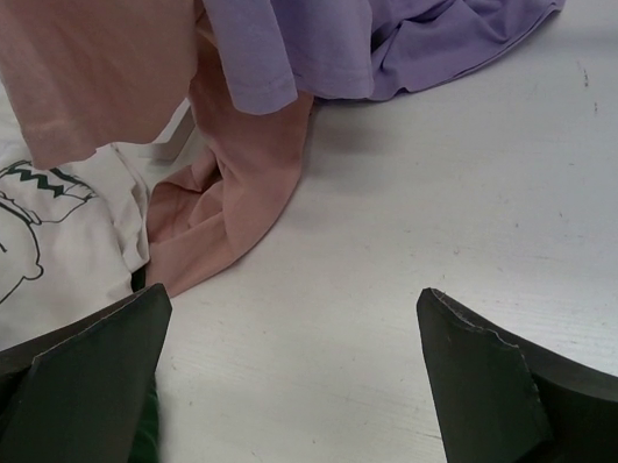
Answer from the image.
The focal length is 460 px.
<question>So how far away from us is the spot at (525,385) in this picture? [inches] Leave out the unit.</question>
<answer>3.1</answer>
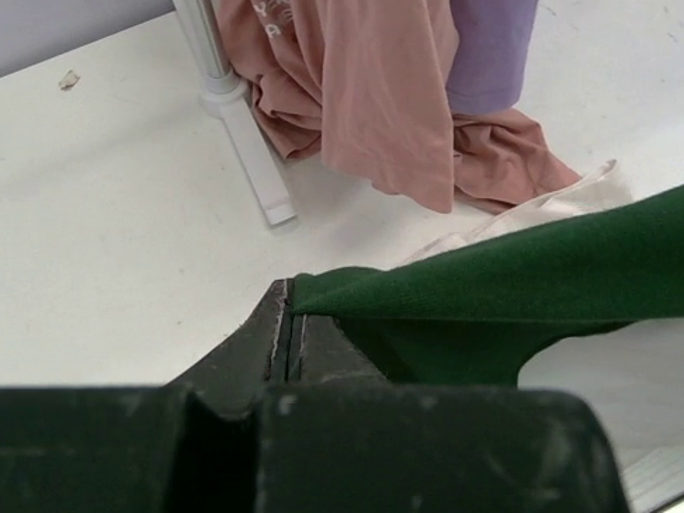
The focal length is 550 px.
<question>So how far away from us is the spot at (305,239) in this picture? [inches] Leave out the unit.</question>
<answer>21.1</answer>
